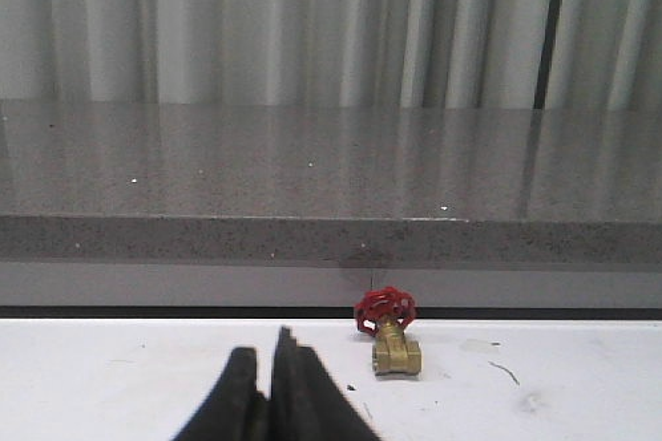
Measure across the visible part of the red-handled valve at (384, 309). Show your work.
Actual span: about 5.0 cm
Edges: (356, 316), (415, 303)
Span in the image = sqrt((415 - 356)^2 + (316 - 303)^2) = 60 px
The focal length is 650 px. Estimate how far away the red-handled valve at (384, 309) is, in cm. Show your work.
Depth = focal length * actual span / span in the image = 650 * 5.0 / 60 = 54.2 cm
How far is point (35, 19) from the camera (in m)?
1.069
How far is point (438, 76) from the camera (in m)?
1.161
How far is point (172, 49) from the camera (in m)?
1.089
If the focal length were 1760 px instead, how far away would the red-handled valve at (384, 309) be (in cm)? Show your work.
Depth = focal length * actual span / span in the image = 1760 * 5.0 / 60 = 146.7 cm
